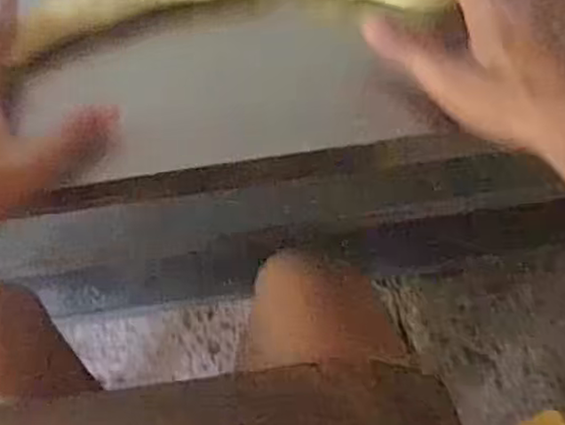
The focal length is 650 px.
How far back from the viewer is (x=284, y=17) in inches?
18.18

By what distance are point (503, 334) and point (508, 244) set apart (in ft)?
0.48

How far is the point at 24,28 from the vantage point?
0.40 m

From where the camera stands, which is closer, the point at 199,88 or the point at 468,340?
the point at 199,88

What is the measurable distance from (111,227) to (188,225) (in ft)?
0.40

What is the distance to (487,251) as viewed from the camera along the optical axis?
1.22 meters

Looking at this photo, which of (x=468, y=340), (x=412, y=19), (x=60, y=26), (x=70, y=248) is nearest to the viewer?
(x=60, y=26)

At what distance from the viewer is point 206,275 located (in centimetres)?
104.5

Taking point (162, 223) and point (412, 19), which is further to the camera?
point (162, 223)

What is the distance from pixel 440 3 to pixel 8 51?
289 mm

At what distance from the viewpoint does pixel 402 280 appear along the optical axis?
1.22 metres

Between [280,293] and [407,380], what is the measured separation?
0.430 ft

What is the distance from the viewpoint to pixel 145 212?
0.98 metres

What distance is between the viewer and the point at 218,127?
0.47 metres

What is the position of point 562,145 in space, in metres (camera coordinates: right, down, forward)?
(0.146, -0.040, 0.389)

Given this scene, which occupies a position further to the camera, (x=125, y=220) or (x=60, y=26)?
(x=125, y=220)

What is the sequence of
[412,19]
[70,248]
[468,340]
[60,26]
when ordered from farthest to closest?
[468,340]
[70,248]
[412,19]
[60,26]

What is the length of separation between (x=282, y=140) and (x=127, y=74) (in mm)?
120

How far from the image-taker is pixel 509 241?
120.9cm

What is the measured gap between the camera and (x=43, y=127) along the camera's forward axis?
42.5cm

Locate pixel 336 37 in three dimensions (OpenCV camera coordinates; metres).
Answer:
(0.036, -0.124, 0.460)

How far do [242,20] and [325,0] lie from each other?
60 millimetres

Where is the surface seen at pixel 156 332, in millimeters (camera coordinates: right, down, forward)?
(-219, 200, 1134)
